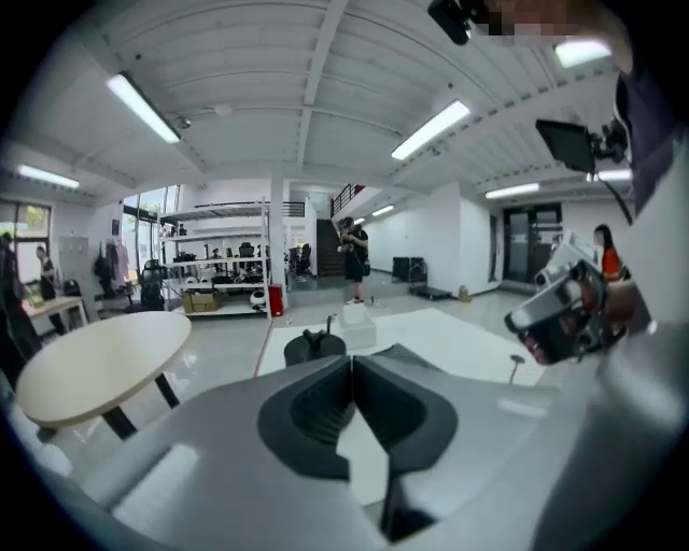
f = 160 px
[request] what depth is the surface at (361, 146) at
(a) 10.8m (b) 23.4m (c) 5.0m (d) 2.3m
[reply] (d)
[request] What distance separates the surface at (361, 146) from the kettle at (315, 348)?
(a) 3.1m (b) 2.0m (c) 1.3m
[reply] (a)
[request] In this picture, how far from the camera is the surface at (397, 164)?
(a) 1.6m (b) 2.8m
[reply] (b)
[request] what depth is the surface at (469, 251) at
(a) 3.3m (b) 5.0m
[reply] (a)
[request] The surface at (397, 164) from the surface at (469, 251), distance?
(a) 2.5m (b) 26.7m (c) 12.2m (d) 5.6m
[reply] (a)
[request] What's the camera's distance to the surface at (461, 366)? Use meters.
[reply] 0.4m
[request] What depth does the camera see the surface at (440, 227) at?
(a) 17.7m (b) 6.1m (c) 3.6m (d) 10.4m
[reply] (c)
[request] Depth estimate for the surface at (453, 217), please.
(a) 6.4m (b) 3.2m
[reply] (b)
